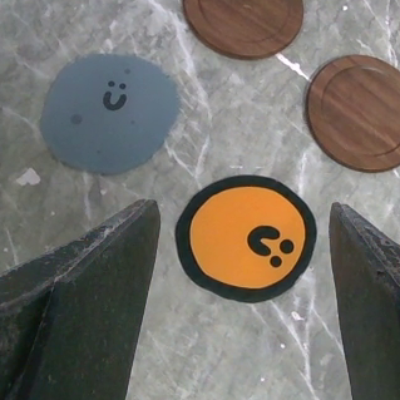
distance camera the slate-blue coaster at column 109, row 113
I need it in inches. Approximately 12.9 in.
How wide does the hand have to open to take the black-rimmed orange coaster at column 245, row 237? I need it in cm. Approximately 8.7 cm.
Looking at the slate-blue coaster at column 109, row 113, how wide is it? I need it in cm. Approximately 8.3 cm.
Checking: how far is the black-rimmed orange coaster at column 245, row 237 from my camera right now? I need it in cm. Approximately 31.9 cm.
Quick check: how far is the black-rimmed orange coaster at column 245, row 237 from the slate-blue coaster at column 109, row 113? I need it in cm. Approximately 12.2 cm.
